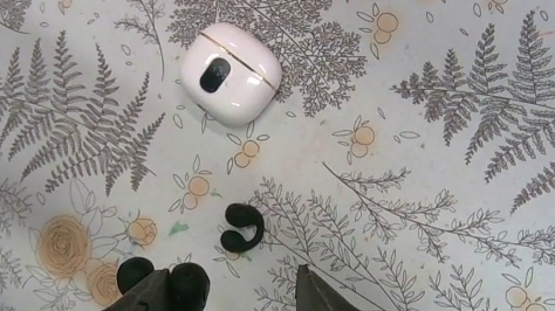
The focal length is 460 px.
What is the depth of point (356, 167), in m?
0.24
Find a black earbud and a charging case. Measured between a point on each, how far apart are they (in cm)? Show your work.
Black earbud: pixel (240, 215), depth ≈ 24.5 cm
Charging case: pixel (230, 73), depth ≈ 23.6 cm
Difference in the image plane ≈ 7.3 cm
Depth difference = 24.5 - 23.6 = 0.9 cm
Straight-line distance = √(difference in the image plane² + depth difference²) = √(7.3² + 0.9²) = 7.4 cm
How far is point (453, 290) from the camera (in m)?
0.22
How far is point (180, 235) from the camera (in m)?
0.27
